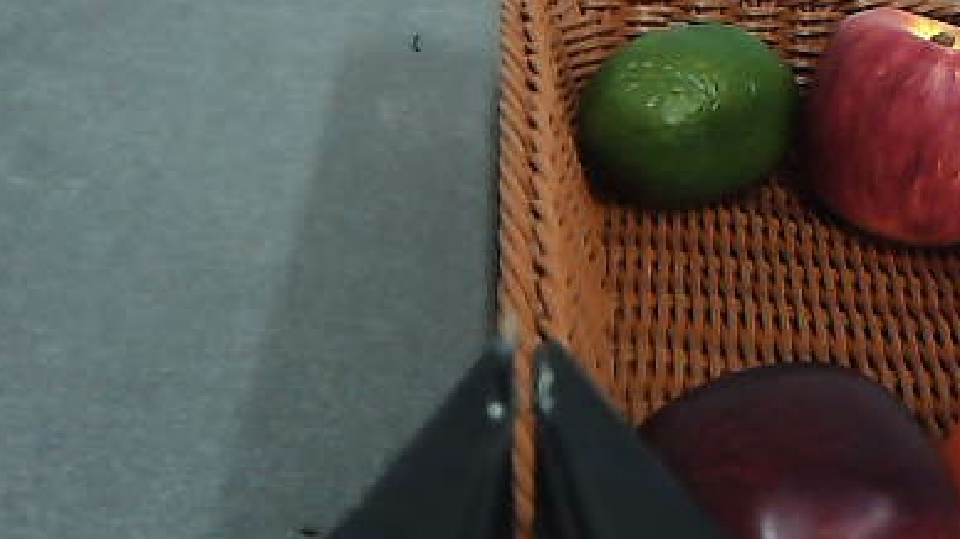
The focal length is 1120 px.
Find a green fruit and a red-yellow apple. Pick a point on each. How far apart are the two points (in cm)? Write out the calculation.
Green fruit: at (686, 112), depth ≈ 34.1 cm
Red-yellow apple: at (924, 110), depth ≈ 33.5 cm
Difference in the image plane ≈ 7.0 cm
Depth difference = 34.1 - 33.5 = 0.6 cm
Total distance = √(difference in the image plane² + depth difference²) = √(7.0² + 0.6²) = 7.0 cm
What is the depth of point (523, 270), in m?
0.25
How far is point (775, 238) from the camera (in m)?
0.36
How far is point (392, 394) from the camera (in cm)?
30.0
